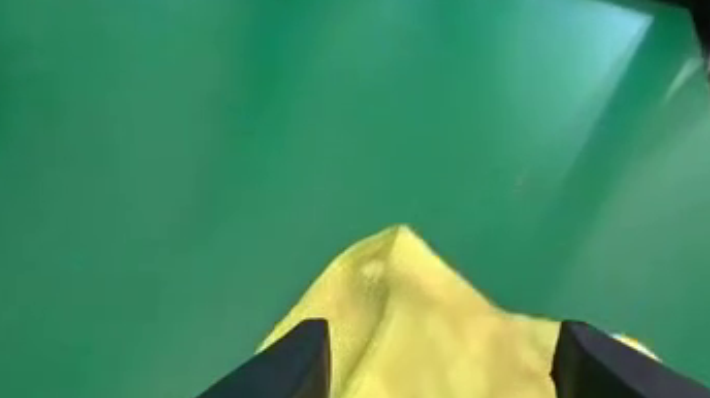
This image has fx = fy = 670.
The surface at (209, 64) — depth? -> Approximately 410 millimetres
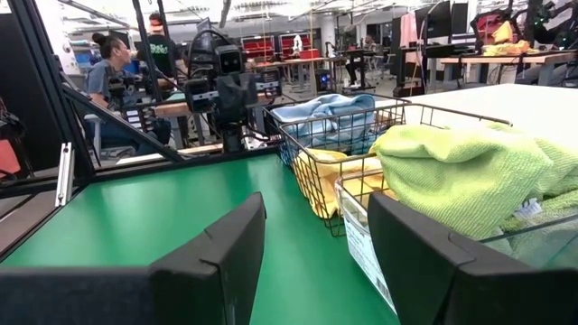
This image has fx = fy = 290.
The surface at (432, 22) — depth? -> Approximately 3379 millimetres
